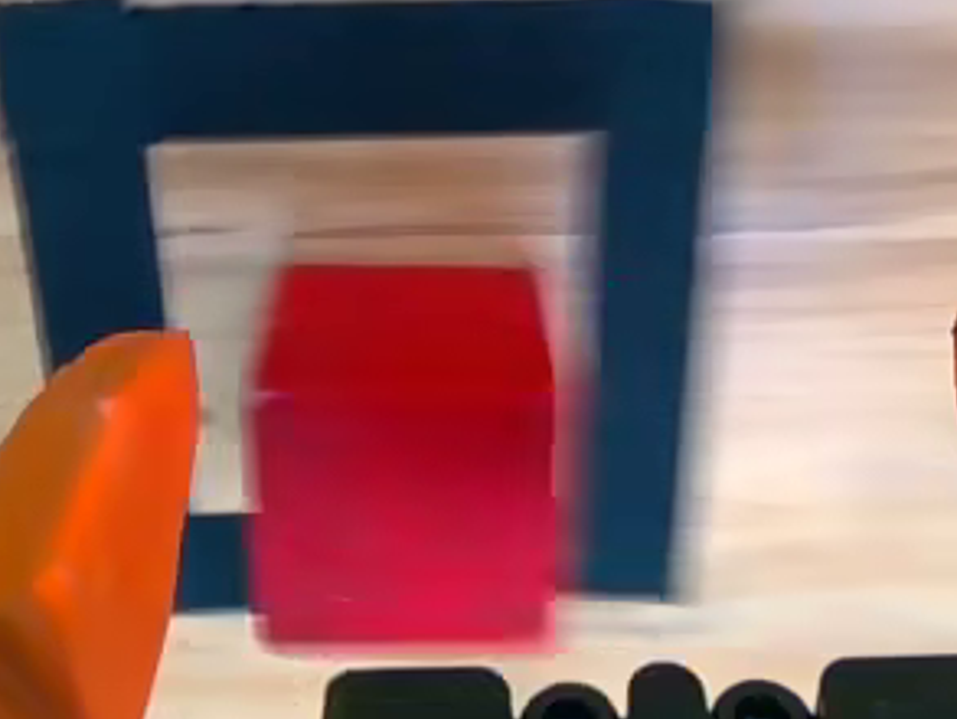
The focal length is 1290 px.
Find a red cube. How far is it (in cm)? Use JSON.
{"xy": [409, 452], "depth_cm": 15.9}
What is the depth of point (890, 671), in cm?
8.4
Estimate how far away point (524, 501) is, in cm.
16.3
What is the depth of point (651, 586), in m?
0.219
